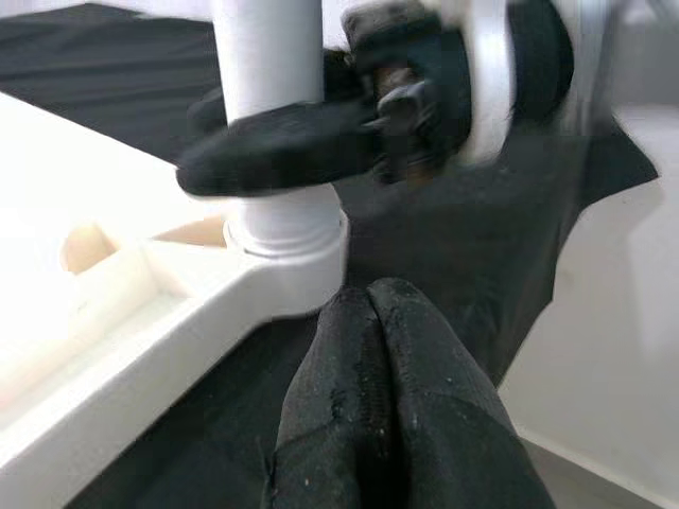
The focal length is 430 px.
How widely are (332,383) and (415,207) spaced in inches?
9.25

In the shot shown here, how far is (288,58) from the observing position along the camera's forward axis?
0.14 meters

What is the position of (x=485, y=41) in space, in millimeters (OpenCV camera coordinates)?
(42, -62, 126)

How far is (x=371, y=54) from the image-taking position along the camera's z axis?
5.44 inches

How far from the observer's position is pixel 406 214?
28.1 centimetres

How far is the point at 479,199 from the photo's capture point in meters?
0.30

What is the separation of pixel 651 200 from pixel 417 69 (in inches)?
17.30

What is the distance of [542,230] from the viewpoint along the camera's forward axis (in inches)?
11.16

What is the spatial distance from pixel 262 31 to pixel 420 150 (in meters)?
0.06

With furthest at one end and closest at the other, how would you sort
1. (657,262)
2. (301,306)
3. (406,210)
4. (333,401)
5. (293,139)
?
1. (657,262)
2. (406,210)
3. (301,306)
4. (293,139)
5. (333,401)

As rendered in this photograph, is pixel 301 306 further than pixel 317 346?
Yes

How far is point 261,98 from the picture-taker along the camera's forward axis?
0.469ft

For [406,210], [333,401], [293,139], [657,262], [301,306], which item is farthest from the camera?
[657,262]

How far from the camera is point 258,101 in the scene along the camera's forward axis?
0.471 feet

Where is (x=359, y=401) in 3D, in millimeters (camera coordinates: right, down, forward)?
(2, 21, 60)

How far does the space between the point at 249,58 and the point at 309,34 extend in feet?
0.07

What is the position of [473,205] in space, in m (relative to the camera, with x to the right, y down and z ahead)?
(0.089, -0.033, 0.294)

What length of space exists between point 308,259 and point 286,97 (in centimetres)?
7.1

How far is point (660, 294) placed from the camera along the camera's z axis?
0.51m

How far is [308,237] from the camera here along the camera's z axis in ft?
0.61

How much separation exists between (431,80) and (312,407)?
0.344 feet

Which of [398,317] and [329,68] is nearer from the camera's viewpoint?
[398,317]

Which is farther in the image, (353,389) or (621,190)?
(621,190)
